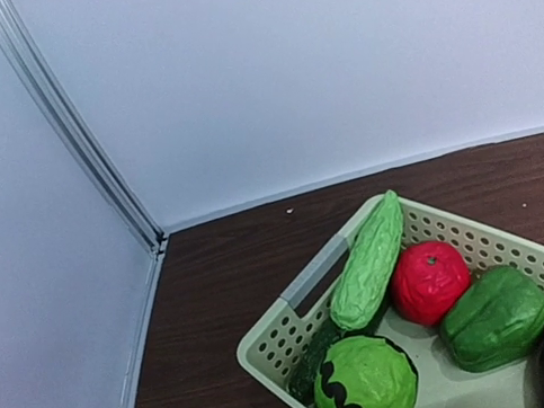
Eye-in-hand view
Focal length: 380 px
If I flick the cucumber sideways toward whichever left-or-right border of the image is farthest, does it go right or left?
Left
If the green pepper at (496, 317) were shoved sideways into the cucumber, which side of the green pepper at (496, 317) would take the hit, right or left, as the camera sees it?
Left
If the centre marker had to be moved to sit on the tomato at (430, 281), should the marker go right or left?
Right
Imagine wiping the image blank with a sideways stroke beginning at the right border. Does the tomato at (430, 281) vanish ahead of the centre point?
Yes
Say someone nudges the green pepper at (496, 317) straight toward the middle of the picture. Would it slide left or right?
Left
